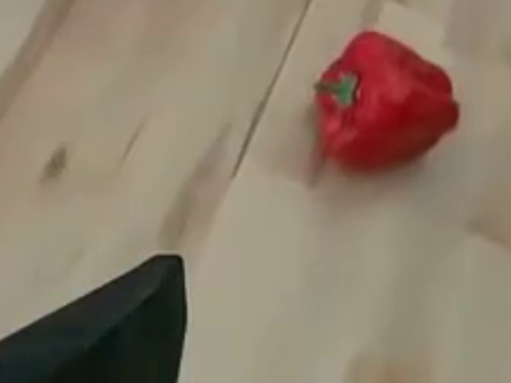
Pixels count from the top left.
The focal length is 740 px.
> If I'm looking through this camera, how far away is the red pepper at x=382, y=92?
15 inches.
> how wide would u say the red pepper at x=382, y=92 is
3 inches.
